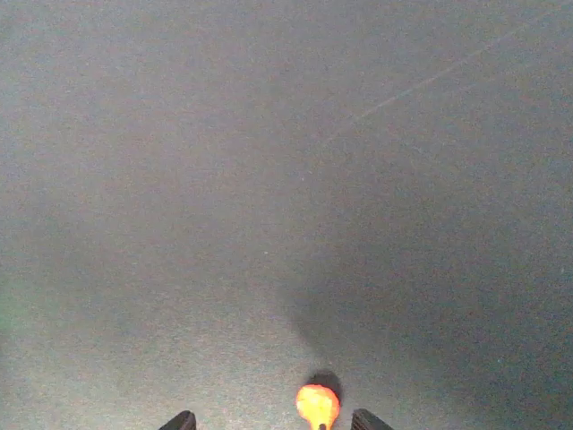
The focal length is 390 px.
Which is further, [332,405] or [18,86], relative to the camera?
[18,86]

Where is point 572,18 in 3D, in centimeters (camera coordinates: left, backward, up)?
(-12.5, -17.7, 8.6)

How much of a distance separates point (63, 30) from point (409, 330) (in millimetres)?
283

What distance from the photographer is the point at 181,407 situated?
0.568 feet

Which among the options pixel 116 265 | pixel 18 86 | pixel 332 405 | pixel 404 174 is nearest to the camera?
pixel 332 405

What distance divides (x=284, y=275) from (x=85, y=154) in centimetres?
14.1

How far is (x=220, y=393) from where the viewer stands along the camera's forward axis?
17.1 centimetres

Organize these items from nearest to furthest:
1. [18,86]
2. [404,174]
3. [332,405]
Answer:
[332,405], [404,174], [18,86]

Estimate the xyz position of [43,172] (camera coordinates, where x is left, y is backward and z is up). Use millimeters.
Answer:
(149, -227, 26)

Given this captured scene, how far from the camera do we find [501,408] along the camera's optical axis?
0.482ft

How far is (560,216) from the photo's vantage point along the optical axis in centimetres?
15.8

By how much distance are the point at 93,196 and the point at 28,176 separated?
0.054m

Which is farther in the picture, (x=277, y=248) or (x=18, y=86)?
(x=18, y=86)

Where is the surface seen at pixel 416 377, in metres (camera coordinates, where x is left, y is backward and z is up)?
(-0.051, -0.156, -0.064)

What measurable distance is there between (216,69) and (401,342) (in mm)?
168

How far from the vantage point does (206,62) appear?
21.8 centimetres

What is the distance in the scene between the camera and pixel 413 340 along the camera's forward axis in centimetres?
15.9

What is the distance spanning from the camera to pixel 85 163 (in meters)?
0.221

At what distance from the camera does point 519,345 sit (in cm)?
15.1

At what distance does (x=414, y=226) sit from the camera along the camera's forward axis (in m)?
0.170

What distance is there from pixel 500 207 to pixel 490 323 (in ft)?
0.155

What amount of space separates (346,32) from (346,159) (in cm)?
7.0

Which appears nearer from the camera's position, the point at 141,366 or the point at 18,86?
the point at 141,366
